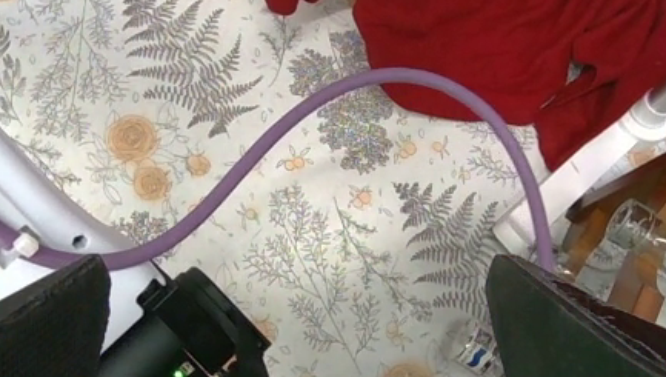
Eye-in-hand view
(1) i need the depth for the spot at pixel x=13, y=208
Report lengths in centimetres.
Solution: 22.4
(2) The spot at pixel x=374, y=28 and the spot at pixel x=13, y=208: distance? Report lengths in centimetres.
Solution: 32.2
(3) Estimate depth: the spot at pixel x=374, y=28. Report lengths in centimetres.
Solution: 48.6
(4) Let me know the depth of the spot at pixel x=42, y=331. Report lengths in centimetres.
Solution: 10.9
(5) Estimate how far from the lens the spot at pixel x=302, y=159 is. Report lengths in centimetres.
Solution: 54.6
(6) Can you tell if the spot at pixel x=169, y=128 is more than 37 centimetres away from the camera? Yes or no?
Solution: yes
